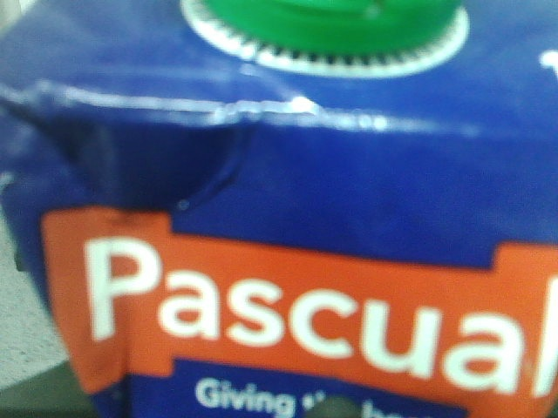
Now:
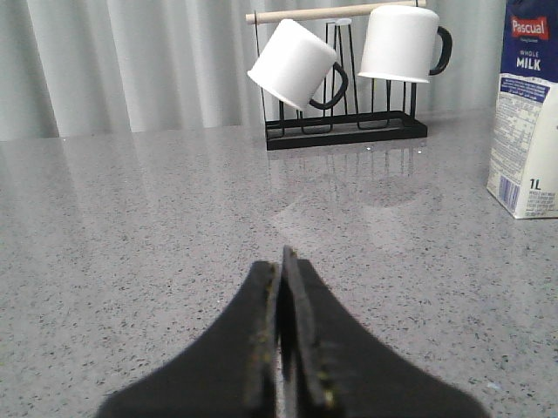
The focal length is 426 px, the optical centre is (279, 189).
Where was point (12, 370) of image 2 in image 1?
out of view
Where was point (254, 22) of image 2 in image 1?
out of view
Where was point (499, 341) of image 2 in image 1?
out of view
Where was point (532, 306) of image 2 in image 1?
out of view
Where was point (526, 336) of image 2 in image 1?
out of view
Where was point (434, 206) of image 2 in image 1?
out of view
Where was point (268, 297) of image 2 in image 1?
on the gripper
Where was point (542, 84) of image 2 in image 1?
out of view
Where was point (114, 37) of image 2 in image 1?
out of view
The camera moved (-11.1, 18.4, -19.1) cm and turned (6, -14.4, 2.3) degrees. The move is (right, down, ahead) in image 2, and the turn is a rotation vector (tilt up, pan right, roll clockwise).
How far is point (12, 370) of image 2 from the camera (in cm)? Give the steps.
Match in image 1: out of view, so can't triangulate
Depth by eye ≈ 23.2 cm
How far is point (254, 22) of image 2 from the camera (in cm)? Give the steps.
Match in image 1: out of view, so can't triangulate
Depth by eye ≈ 59.3 cm
